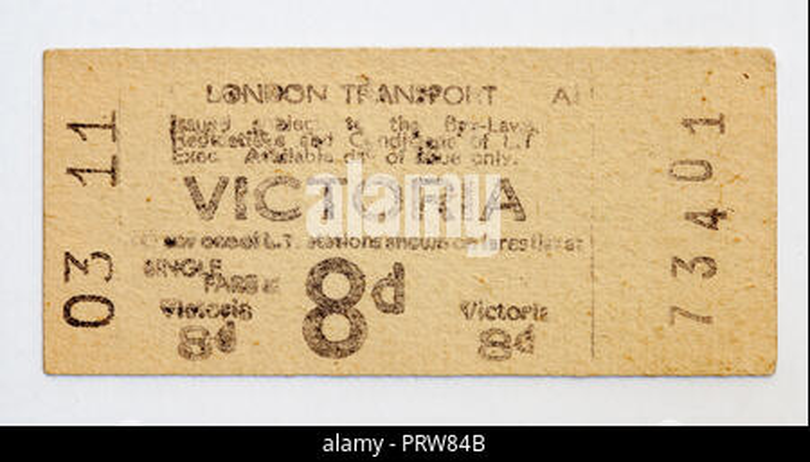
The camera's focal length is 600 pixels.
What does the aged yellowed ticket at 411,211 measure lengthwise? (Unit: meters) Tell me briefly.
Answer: I'd guess 0.06 m.
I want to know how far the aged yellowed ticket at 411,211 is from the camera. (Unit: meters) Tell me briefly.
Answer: About 0.05 m.
